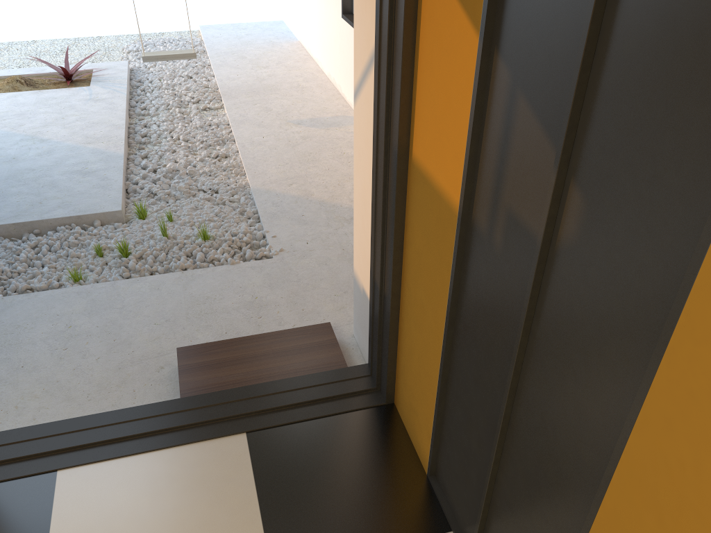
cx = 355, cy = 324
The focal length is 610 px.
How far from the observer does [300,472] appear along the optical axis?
2.16m

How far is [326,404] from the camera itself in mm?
2403

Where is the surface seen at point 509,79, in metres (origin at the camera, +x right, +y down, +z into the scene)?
(0.30, -0.48, 1.21)

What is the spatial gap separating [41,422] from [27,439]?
0.28 meters

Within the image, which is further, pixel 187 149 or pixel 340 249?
pixel 187 149

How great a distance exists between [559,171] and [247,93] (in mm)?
5214

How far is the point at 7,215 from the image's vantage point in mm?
3754

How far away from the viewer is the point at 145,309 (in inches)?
123

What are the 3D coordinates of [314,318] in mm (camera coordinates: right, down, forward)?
(-206, -28, 3055)

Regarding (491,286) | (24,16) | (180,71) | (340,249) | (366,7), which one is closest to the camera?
(491,286)

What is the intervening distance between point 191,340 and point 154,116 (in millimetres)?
3288

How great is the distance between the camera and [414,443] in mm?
2239

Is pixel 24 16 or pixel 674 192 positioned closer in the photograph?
pixel 674 192

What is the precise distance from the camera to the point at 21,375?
2.73 metres

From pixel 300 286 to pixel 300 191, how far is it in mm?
1114

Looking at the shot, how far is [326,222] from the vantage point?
3.82m

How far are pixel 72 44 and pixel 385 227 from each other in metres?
6.98

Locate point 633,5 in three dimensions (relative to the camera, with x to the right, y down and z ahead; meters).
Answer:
(0.39, -0.45, 0.86)

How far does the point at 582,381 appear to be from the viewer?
114 cm

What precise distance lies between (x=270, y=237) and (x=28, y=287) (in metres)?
1.34

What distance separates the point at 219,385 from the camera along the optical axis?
8.33 ft

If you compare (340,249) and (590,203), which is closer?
(590,203)

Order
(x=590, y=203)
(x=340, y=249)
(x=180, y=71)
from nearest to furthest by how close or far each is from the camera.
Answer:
(x=590, y=203)
(x=340, y=249)
(x=180, y=71)
